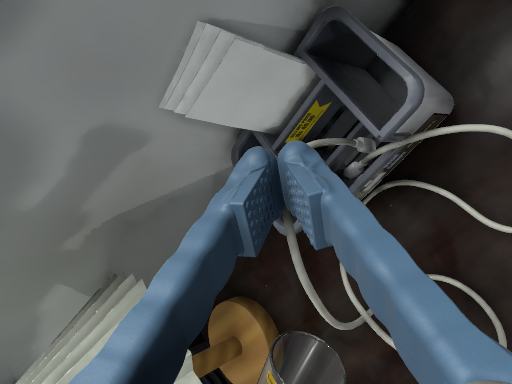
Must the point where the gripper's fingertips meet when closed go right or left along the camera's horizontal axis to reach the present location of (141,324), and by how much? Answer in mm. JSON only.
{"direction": "left", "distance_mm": 40}

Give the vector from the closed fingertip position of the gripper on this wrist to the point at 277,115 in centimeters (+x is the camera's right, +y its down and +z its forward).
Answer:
(0.5, -4.9, 11.2)

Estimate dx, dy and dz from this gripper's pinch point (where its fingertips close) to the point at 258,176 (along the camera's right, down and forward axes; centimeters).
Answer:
(-1.0, 0.2, -2.5)

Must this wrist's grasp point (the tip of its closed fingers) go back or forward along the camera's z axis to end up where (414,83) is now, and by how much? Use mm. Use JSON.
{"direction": "forward", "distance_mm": 35}

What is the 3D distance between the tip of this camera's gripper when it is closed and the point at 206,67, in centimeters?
9.7

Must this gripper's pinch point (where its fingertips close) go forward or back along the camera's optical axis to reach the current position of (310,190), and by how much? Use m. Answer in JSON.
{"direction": "back", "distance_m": 0.041}

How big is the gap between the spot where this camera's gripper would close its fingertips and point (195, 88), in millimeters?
100

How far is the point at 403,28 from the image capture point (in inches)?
11.76

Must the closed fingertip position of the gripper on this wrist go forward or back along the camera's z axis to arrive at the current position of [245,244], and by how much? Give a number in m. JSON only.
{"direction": "back", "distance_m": 0.030}

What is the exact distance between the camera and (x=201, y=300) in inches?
4.64

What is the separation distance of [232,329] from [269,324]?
4.7 centimetres

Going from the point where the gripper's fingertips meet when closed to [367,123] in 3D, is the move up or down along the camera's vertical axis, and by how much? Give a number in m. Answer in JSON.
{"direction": "up", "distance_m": 0.033}

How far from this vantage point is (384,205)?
12.72 inches

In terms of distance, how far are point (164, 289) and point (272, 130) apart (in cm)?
21.0

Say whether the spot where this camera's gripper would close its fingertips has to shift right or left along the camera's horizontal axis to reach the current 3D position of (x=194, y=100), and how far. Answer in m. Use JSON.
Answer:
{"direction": "left", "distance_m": 0.051}

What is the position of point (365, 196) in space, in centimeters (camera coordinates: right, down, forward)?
(9.4, 0.4, 33.4)

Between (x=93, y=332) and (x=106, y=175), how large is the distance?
0.392 ft

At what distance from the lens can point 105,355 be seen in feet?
0.301

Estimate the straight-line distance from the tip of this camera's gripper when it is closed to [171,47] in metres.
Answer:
0.103

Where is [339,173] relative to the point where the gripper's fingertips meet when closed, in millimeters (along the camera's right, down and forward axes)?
(57, -7, 143)
